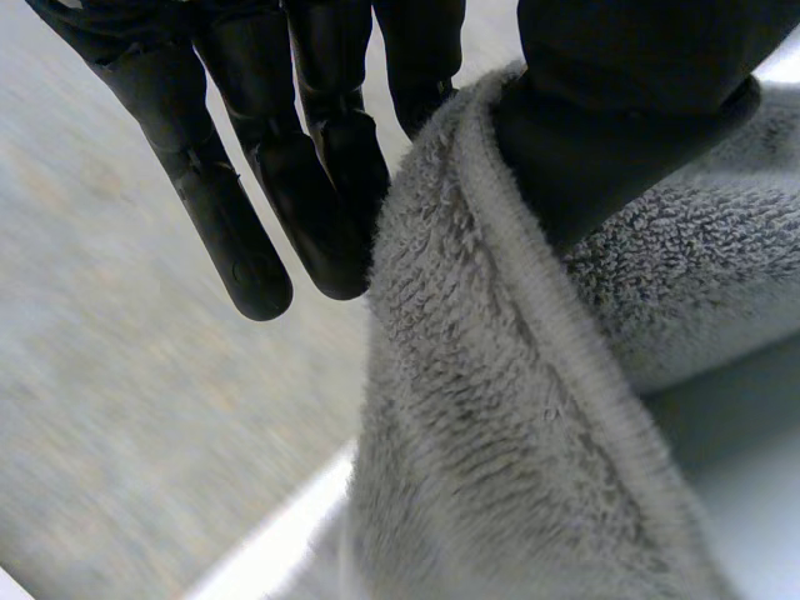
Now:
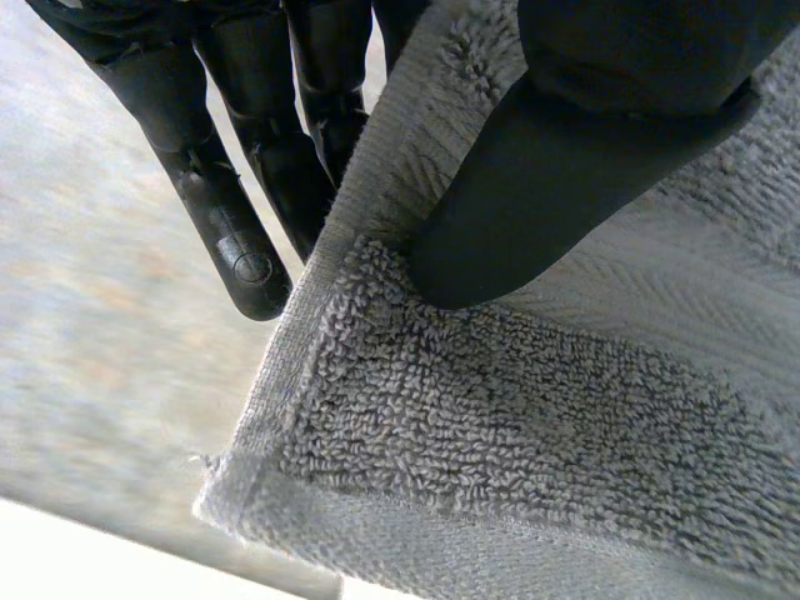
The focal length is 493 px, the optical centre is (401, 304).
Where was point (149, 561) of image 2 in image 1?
out of view
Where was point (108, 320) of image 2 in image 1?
[23, 214]
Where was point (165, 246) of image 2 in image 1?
[127, 165]
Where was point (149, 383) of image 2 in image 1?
[33, 301]
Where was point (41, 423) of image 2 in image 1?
out of view
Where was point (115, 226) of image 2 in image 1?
[83, 122]
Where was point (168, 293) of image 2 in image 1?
[105, 213]
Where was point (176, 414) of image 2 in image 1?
[46, 349]
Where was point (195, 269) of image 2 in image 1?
[147, 202]
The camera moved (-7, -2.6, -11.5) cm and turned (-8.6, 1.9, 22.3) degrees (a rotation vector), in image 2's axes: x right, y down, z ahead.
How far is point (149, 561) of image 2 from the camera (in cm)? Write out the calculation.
Same point in image 1: out of view, so can't triangulate
Depth by eye ≈ 58.9 cm
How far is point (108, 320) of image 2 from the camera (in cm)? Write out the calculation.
Same point in image 1: (23, 214)
Lens distortion: small
Corrected for the turn = (23, 214) rotated by (8.6, -1.9, -22.3) degrees = (-31, 296)
Disparity in x = -31 - 108 = -139 px
Pixels from centre = -31 - 401 = -432 px
Depth = (focal length · move right - pixels from centre · move ahead) / disparity = (493 · (-7) - (-432) · (-11.5)) / (-139) = (-3451 - 4968) / (-139) = -8419 / (-139) = 60.6 cm
